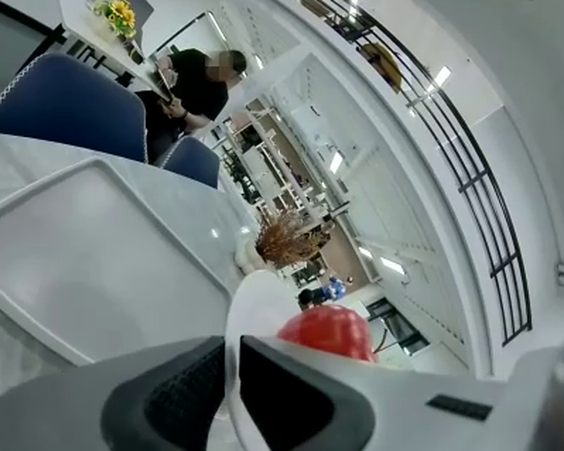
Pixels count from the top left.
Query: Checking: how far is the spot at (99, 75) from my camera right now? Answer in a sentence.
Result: It's about 0.9 feet away.
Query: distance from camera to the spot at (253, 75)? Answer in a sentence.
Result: That's 8.4 feet.
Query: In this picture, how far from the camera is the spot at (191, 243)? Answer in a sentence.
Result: It's roughly 1.5 feet from the lens.
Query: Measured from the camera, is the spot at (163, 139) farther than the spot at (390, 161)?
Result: no
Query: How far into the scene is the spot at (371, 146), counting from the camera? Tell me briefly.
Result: Close to 10.8 feet.
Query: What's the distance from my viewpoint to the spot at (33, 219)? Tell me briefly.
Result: Close to 0.4 feet.
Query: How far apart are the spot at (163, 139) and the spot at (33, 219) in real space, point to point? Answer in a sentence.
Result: My estimate is 4.4 feet.
